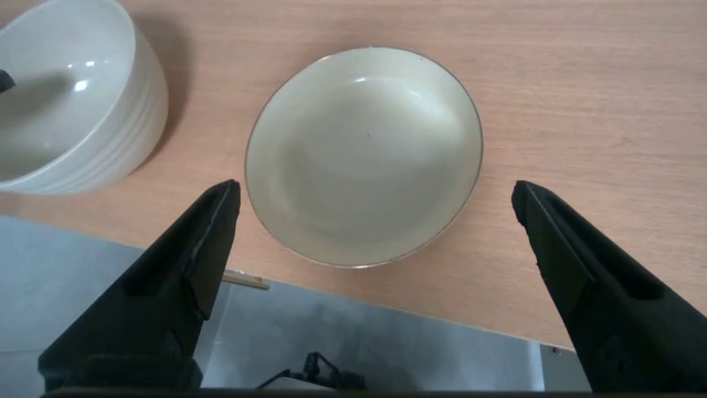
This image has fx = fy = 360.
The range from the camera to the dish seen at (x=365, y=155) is 23 cm.
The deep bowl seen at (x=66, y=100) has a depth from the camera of 29 cm.
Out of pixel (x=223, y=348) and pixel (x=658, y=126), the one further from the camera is pixel (x=223, y=348).
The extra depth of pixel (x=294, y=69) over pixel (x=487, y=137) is 5 cm.
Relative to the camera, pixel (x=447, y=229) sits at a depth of 20 cm.
